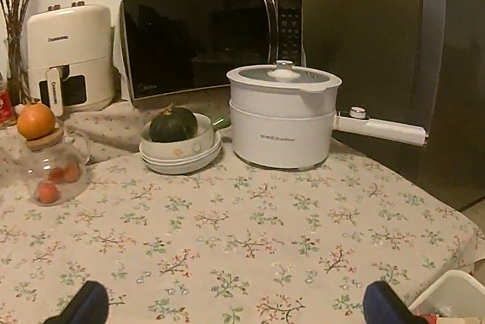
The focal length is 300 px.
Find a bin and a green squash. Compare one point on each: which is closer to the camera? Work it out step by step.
Bin: at (465, 287), depth: about 40.0 cm
Green squash: at (176, 135), depth: about 57.4 cm
Comparison: 40.0 < 57.4
Closer: bin
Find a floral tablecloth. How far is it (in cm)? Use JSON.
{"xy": [223, 235], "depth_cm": 44.9}
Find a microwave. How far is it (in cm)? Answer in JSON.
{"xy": [208, 46], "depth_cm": 64.0}
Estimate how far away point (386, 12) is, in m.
0.60
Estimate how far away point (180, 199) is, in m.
0.53
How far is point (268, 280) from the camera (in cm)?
37.2
